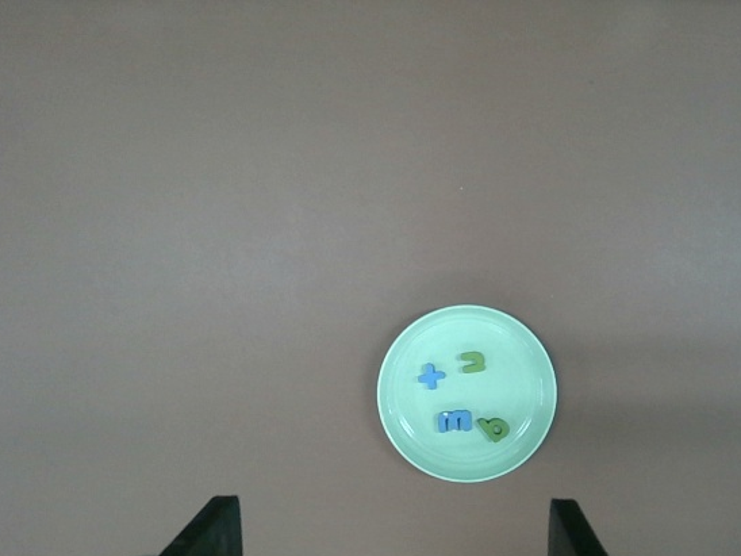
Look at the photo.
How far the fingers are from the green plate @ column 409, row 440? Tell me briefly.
My estimate: 44.3 centimetres.
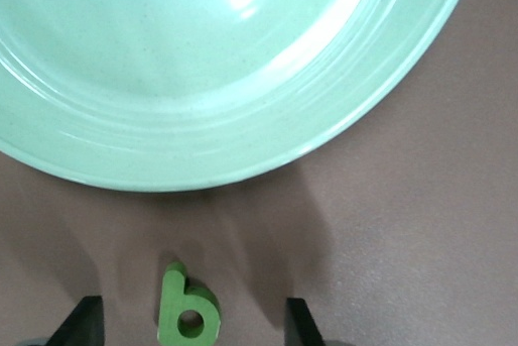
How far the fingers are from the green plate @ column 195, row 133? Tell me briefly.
My estimate: 8.3 centimetres.
